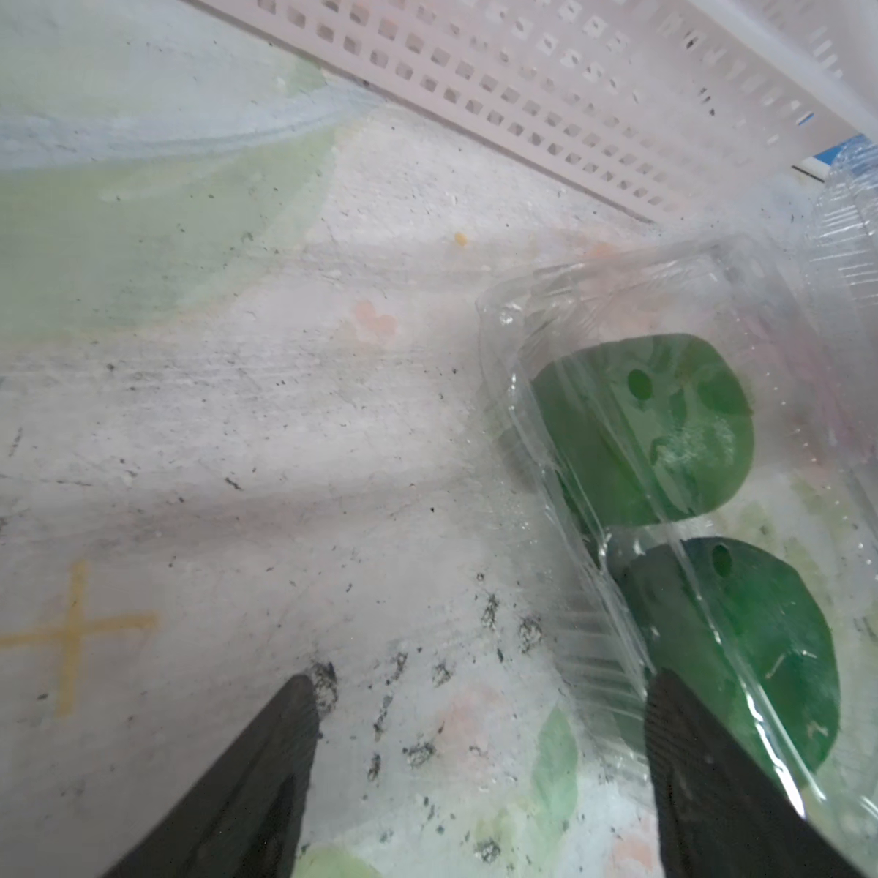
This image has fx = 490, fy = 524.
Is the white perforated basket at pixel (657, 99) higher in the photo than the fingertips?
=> Yes.
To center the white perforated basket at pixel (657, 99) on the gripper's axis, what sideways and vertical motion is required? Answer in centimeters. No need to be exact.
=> The in-plane displacement from the gripper axis to the white perforated basket at pixel (657, 99) amounts to 7 cm to the right and 11 cm up.
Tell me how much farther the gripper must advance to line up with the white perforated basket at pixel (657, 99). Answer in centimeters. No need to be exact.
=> The white perforated basket is 17 cm ahead.
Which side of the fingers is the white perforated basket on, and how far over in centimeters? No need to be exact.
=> Roughly 7 cm to the right for the white perforated basket.
